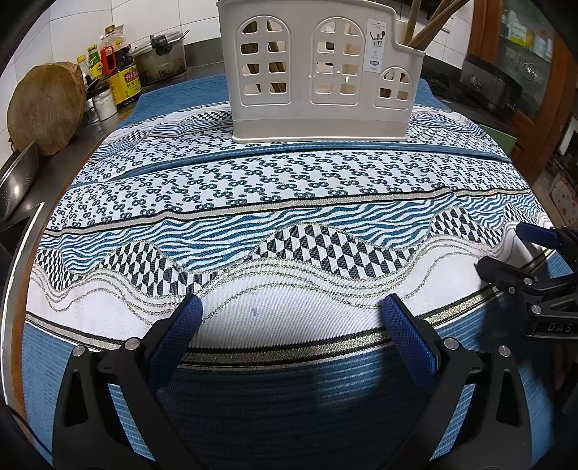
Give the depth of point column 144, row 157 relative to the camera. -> 190 mm.
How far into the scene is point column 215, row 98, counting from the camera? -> 303 mm.
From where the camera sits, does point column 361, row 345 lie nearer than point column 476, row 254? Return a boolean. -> True
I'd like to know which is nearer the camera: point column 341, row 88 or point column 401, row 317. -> Point column 401, row 317.
